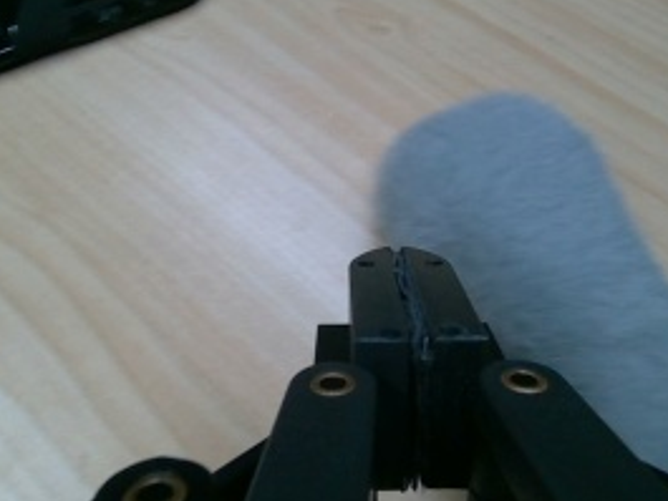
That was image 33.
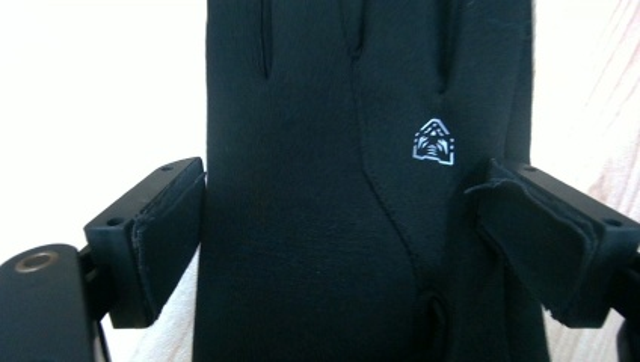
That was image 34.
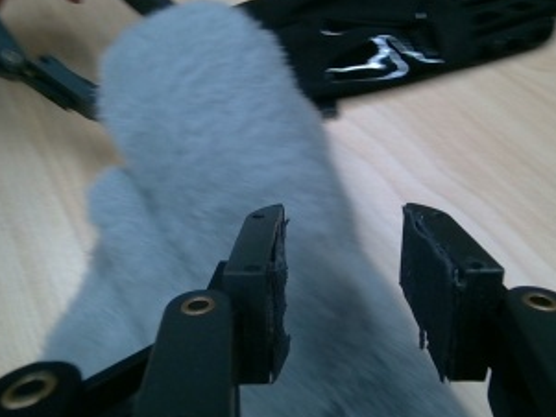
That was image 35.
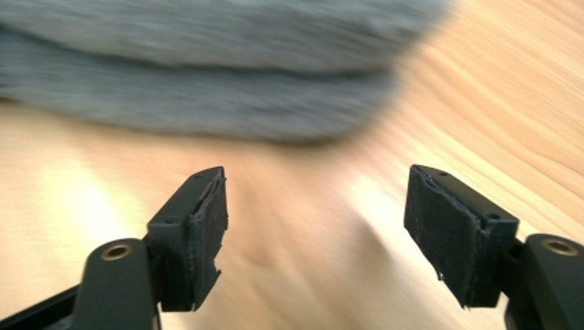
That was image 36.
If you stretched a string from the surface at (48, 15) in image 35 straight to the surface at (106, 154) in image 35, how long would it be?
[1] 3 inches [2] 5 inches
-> 2
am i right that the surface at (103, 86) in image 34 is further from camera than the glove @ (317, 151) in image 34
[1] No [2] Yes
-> 2
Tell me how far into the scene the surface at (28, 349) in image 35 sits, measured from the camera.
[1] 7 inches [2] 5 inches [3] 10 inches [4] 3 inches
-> 1
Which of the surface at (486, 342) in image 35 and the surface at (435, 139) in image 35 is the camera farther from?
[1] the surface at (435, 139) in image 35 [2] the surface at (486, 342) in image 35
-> 1
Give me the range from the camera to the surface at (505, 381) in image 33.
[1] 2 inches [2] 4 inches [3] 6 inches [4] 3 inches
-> 4
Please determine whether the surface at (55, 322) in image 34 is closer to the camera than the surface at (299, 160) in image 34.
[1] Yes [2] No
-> 1
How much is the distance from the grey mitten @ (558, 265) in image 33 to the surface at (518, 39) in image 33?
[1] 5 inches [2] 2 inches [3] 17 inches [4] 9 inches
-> 1
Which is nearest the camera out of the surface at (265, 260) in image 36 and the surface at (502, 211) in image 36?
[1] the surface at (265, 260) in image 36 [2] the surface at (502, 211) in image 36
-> 2
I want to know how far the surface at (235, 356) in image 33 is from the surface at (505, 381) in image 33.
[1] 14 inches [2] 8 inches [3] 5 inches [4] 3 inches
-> 3
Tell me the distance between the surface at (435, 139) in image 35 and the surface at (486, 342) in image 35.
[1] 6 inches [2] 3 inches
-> 1
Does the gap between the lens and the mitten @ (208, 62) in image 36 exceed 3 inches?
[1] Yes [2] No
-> 1
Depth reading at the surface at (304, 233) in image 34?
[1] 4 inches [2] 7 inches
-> 1
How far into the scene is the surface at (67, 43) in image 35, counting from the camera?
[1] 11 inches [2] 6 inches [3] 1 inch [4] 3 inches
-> 1
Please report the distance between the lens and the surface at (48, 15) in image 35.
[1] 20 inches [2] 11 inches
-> 2
